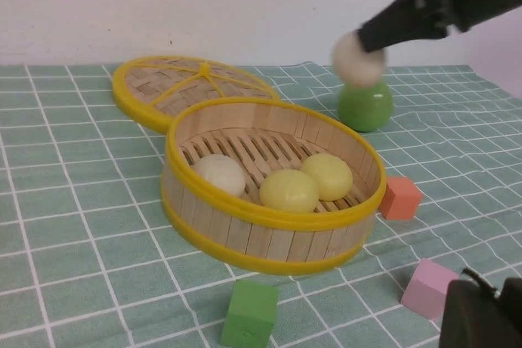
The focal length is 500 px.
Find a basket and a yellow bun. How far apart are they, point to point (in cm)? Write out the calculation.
Basket: at (266, 132), depth ≈ 60.3 cm
Yellow bun: at (288, 189), depth ≈ 45.1 cm
Gap in the image plane ≈ 7.4 cm
Depth gap = 60.3 - 45.1 = 15.2 cm
Total distance = √(gap in the image plane² + depth gap²) = √(7.4² + 15.2²) = 16.9 cm
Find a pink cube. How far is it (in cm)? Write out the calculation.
Position in the image: (426, 291)
Opposite edges: (418, 313), (441, 266)
Span in the image = √((441 - 418)² + (313 - 266)²) = 52 px
Real span ≈ 4.6 cm
Distance from the camera = focal length · real span / span in the image = 500 · 4.6 / 52 = 44.2 cm
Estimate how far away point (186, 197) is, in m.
0.433
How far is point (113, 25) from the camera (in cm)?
70.0
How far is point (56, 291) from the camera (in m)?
0.374
